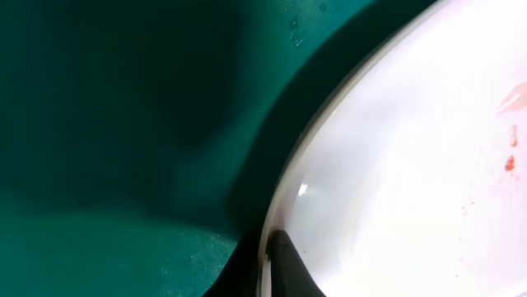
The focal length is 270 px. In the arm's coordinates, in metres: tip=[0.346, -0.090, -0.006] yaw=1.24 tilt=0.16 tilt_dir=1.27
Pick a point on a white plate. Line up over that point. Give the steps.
White plate: pixel (398, 207)
Going straight down, the gripper lands at: (261, 240)
Error right in the image ≈ 0.052 m
Error up in the image ≈ 0.009 m
Image right, in the arm's axes = (cos(yaw), sin(yaw)) = (cos(1.24), sin(1.24)) = (0.325, 0.946)
Image up, in the arm's axes = (-sin(yaw), cos(yaw)) = (-0.946, 0.325)
Move = error right * image right + error up * image up = 0.052 * (0.325, 0.946) + 0.009 * (-0.946, 0.325) = (0.008, 0.052) m
New position = tip + move = (0.346, -0.090) + (0.008, 0.052) = (0.354, -0.038) m
Length of the move = sqrt(0.008^2 + 0.052^2) = 0.053 m
Already lined up (within 0.02 m)? 0.053 >= 0.02, so no
